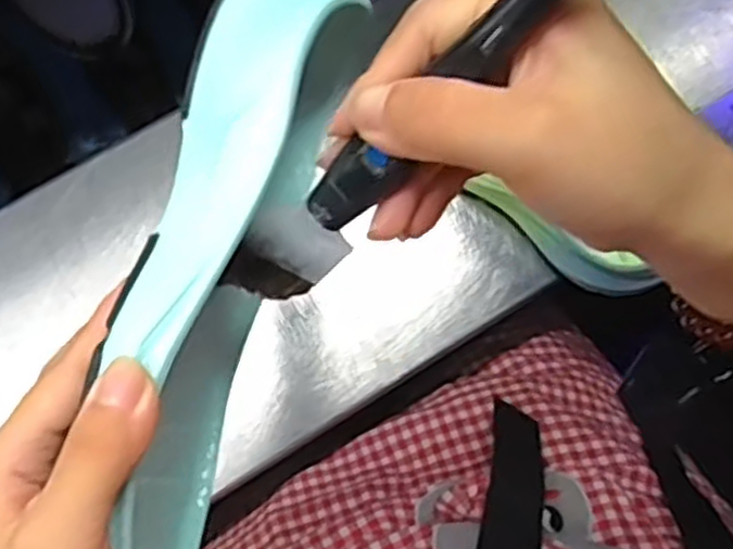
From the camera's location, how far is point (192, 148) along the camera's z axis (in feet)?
0.835

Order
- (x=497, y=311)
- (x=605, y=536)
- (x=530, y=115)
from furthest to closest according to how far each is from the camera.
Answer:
1. (x=497, y=311)
2. (x=605, y=536)
3. (x=530, y=115)

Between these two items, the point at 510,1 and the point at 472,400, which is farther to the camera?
the point at 472,400

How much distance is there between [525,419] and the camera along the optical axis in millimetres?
522

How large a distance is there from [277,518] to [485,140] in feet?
1.227

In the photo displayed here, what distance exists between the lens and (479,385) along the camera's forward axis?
0.568 m

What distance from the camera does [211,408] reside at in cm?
30.0

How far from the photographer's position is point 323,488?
53.1 centimetres

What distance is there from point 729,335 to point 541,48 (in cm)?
11.2

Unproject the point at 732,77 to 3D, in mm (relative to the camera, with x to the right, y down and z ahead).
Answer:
(250, -136, 585)

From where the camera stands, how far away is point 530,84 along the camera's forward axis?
8.51 inches

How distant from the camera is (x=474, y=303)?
0.532m

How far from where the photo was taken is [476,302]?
532mm

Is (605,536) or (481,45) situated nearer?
(481,45)

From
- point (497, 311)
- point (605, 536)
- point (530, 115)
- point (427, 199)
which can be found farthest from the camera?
point (497, 311)

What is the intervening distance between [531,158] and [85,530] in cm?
14.8

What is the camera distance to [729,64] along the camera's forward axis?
0.591 metres

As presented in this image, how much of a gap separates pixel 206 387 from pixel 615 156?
0.169 metres

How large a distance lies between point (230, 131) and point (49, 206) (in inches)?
12.09

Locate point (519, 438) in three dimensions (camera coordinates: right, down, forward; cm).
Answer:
(9.0, 9.9, 49.2)

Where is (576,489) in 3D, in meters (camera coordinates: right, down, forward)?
(0.118, 0.124, 0.475)

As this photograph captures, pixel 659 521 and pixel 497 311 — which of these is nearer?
pixel 659 521

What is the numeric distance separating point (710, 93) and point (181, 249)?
466mm
